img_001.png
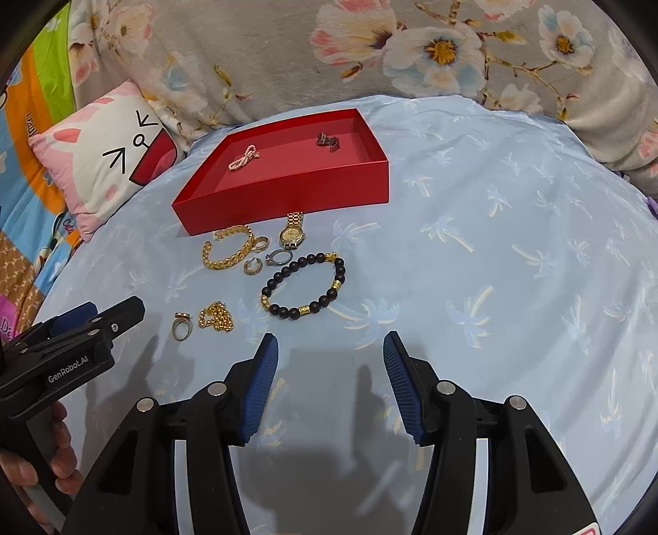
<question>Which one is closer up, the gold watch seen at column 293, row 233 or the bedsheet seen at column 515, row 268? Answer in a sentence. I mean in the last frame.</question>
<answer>That would be the bedsheet.</answer>
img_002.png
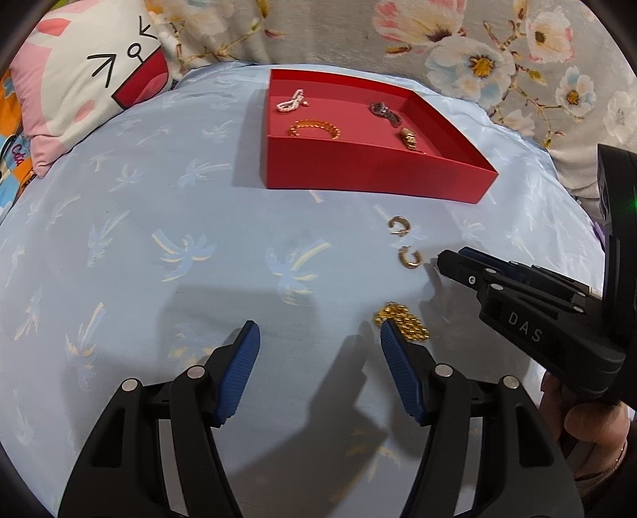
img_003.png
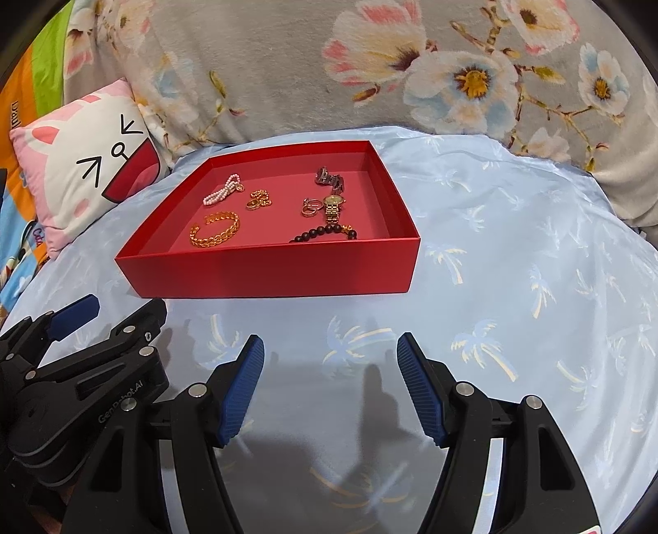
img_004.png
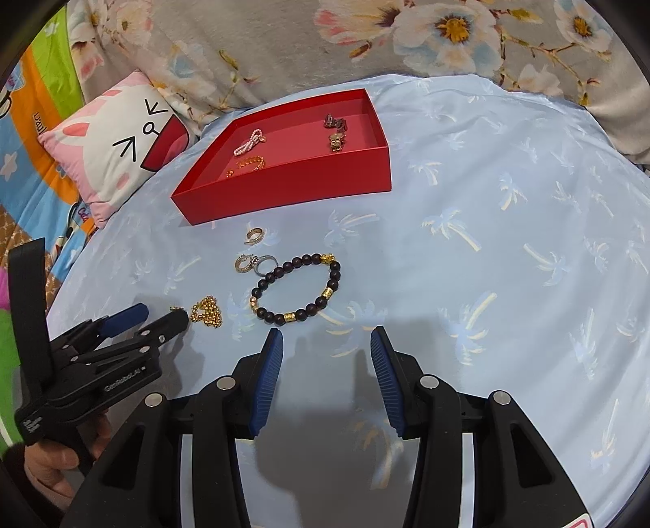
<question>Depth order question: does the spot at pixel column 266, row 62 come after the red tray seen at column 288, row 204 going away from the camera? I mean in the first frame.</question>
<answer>Yes.</answer>
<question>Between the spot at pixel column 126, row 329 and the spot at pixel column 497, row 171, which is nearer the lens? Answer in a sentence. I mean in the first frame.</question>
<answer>The spot at pixel column 126, row 329 is the nearer one.</answer>
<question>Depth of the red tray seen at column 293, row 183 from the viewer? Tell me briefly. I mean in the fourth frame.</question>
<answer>Looks like 23.0 cm.</answer>
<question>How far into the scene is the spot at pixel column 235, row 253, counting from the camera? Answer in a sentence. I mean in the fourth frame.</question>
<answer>The spot at pixel column 235, row 253 sits about 22.9 cm away.</answer>
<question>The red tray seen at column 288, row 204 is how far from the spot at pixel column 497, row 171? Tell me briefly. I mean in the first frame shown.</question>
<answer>Somewhere around 27.9 cm.</answer>
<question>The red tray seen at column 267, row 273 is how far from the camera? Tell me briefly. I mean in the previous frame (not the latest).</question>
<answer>Roughly 16.9 cm.</answer>
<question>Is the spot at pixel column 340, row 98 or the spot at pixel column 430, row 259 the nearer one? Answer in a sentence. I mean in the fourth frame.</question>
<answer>The spot at pixel column 430, row 259 is closest.</answer>
